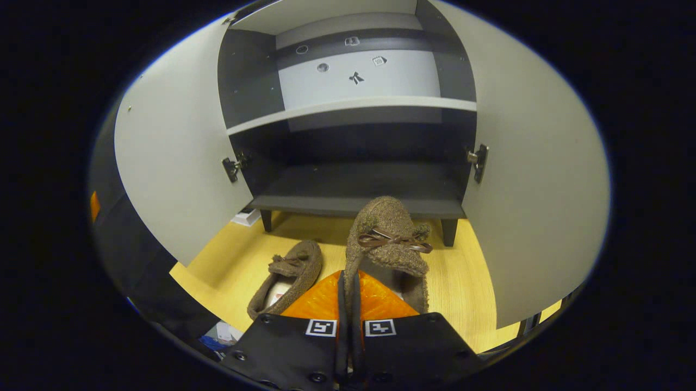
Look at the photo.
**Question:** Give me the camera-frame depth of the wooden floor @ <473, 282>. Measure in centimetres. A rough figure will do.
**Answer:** ~23 centimetres.

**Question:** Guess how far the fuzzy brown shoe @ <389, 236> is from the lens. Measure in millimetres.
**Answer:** ~147 millimetres.

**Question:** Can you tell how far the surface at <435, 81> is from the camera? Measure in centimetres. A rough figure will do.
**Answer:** ~34 centimetres.

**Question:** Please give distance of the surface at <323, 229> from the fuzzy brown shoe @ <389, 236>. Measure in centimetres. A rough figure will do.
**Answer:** ~30 centimetres.

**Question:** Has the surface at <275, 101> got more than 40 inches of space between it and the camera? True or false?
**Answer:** False.

